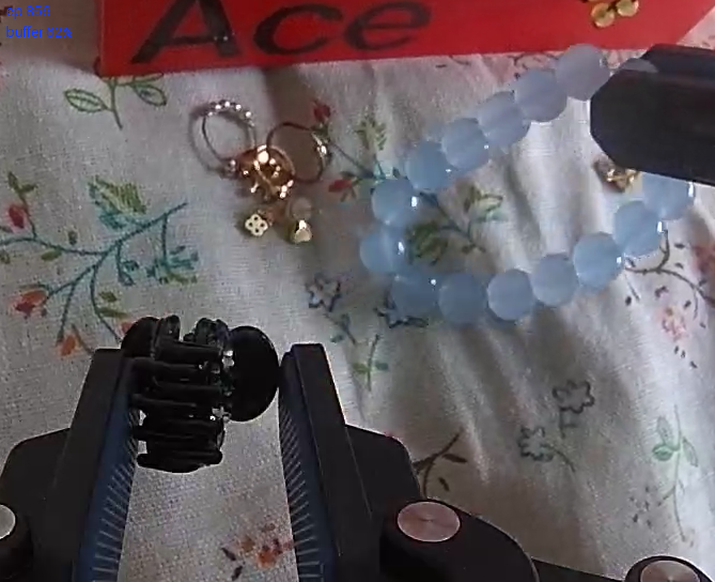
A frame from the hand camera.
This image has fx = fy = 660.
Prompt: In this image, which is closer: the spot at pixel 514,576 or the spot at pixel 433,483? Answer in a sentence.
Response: The spot at pixel 514,576 and the spot at pixel 433,483 differ in depth, and the closer of them is the spot at pixel 514,576.

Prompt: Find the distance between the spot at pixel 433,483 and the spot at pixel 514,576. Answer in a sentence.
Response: Taking depth into account, the spot at pixel 433,483 and the spot at pixel 514,576 are 97 millimetres apart.

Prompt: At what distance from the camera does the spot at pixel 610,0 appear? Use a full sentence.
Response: The distance from the camera to the spot at pixel 610,0 comes out to 183 millimetres.

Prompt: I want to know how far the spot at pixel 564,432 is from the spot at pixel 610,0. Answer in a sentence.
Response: The spot at pixel 564,432 and the spot at pixel 610,0 are 105 millimetres apart.

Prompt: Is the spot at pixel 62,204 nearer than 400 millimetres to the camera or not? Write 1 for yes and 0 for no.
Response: 1

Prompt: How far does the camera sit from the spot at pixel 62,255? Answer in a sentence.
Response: The range from the camera to the spot at pixel 62,255 is 158 millimetres.

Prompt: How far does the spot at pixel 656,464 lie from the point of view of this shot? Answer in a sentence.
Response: The distance from the camera to the spot at pixel 656,464 is 179 millimetres.

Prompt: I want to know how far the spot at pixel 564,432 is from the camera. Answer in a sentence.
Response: The depth at the spot at pixel 564,432 is 177 millimetres.

